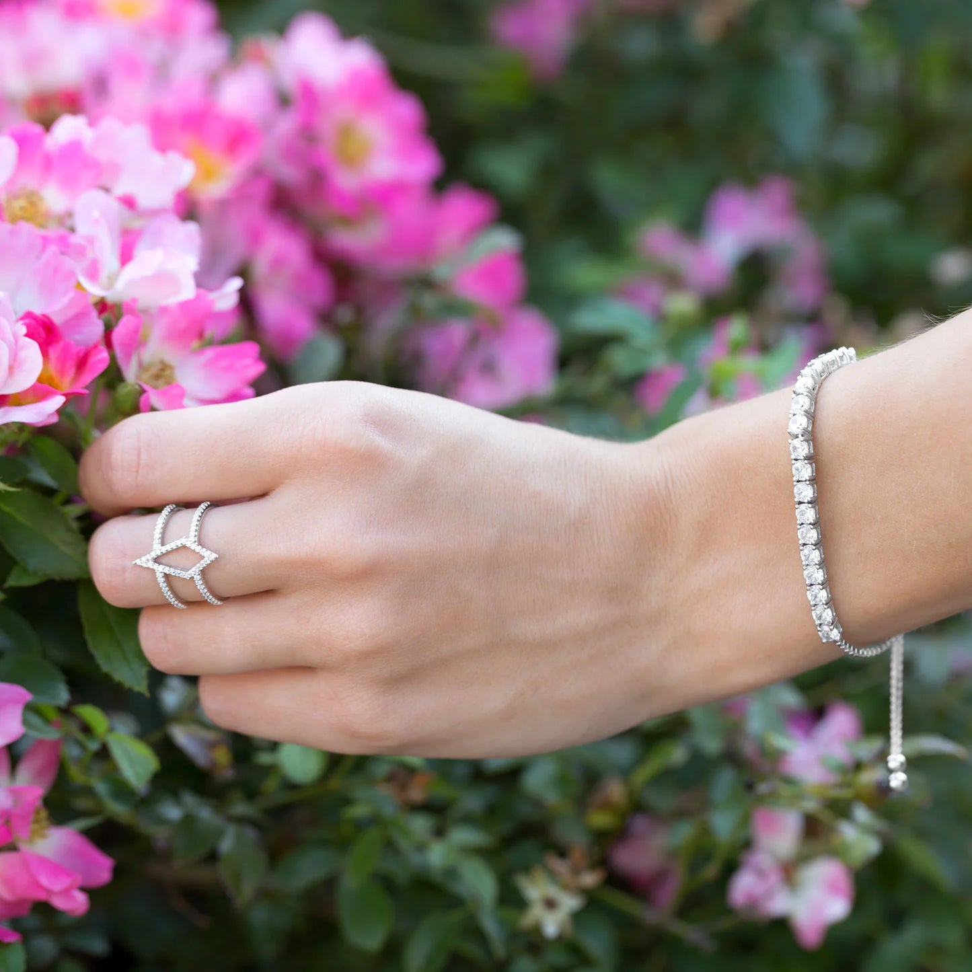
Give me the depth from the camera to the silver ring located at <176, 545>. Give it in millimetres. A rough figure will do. 311 millimeters
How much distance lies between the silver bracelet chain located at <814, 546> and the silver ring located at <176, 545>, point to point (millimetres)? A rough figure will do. 122 millimeters
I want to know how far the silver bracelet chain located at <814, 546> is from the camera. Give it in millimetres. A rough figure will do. 327 millimeters
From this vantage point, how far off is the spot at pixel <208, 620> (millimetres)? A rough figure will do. 320 millimeters
